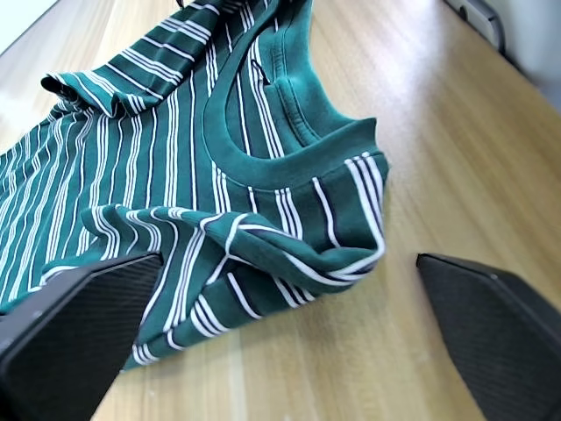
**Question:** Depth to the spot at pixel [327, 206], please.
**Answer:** ~109 mm

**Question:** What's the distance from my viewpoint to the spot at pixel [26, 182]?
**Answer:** ~257 mm

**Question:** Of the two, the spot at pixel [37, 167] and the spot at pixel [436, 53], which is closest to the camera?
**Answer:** The spot at pixel [436, 53]

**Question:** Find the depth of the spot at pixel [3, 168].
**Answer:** ~290 mm

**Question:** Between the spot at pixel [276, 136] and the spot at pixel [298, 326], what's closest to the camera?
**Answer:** The spot at pixel [298, 326]

